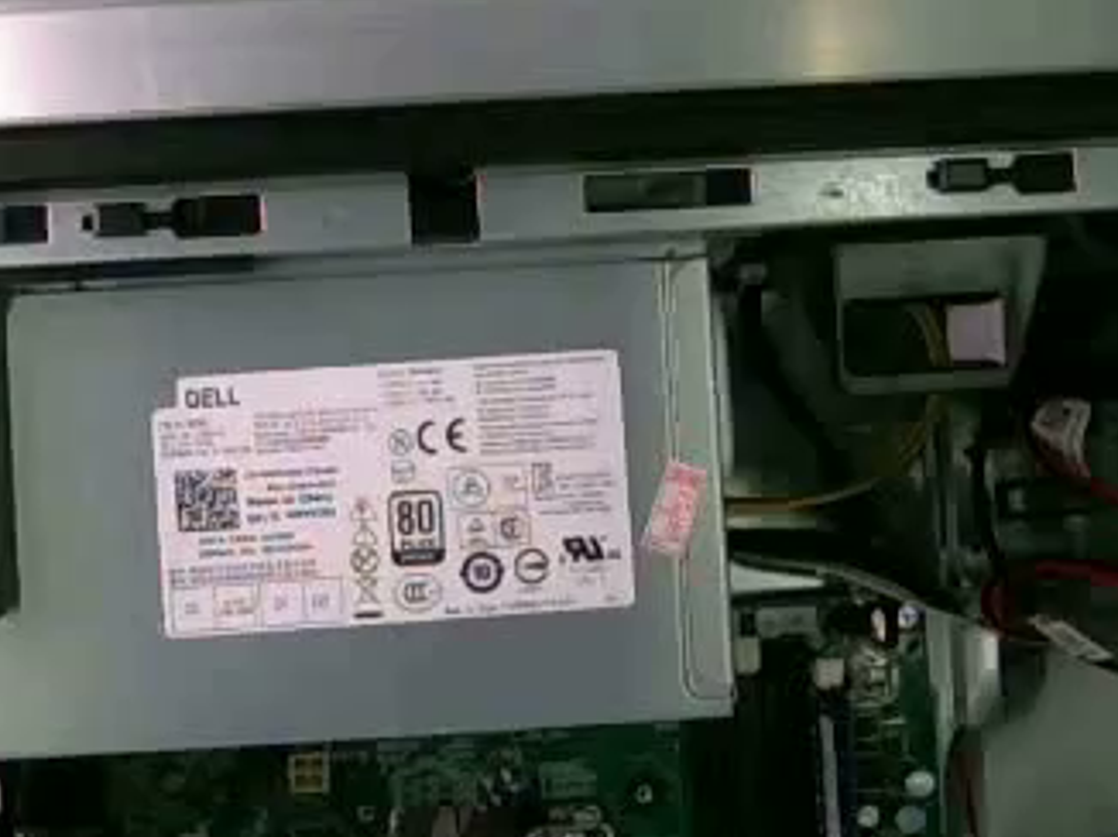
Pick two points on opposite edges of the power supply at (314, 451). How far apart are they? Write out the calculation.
Physical size ≈ 7.7 cm
Edge pixels: (304, 265), (330, 737)
Size in the image = √((330 − 304)² + (737 − 265)²) = 473 px
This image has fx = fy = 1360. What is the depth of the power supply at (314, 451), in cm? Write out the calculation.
Depth = focal length × physical size / size in the image = 1360 × 7.7 / 473 = 22.1 cm
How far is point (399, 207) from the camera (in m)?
0.214
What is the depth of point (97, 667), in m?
0.221
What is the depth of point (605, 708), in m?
0.223
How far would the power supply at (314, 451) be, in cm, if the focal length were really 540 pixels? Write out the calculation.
Depth = focal length × physical size / size in the image = 540 × 7.7 / 473 = 8.8 cm
